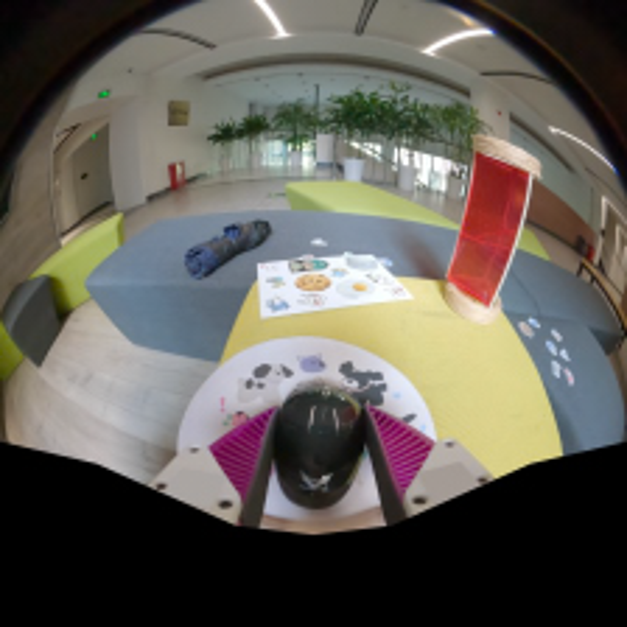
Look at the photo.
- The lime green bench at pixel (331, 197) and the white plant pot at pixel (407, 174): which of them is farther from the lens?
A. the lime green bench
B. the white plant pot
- B
